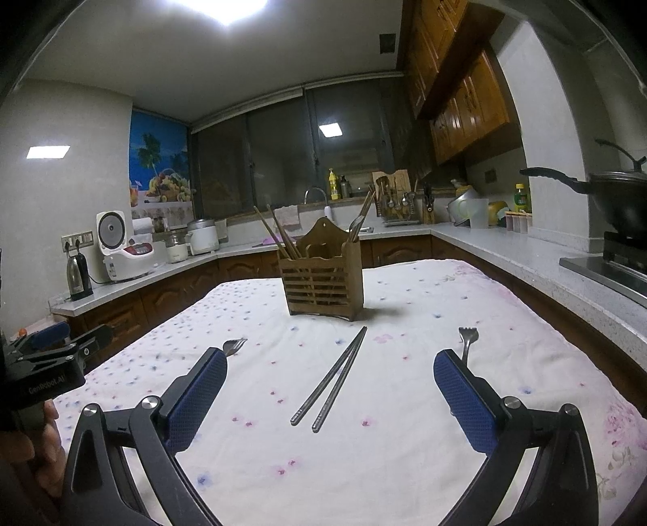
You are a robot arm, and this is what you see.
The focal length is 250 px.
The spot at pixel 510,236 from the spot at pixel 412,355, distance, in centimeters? About 81.7 centimeters
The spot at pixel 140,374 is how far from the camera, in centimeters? About 29.4 centimeters
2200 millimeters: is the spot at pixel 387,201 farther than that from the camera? No
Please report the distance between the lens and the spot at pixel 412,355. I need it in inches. About 11.8 inches
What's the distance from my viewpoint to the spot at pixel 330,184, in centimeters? About 190.8 centimeters
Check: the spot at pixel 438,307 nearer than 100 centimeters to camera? Yes
